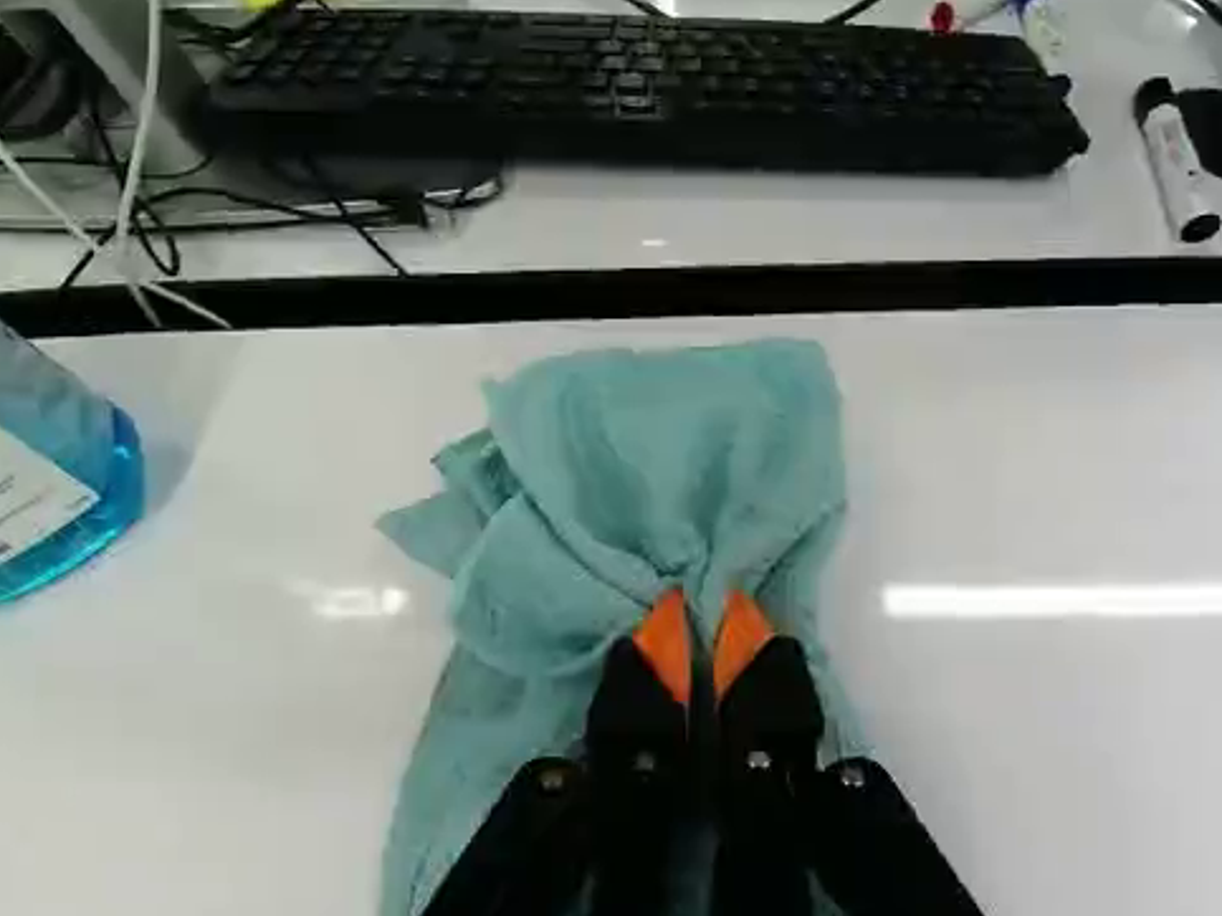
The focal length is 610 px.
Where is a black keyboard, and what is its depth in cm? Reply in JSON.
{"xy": [423, 82], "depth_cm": 30.2}
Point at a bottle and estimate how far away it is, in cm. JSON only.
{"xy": [1, 471], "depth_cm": 18.4}
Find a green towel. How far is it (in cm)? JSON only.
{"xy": [626, 474], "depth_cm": 18.0}
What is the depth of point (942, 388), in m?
0.261
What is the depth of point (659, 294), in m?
0.287
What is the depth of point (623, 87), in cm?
29.9
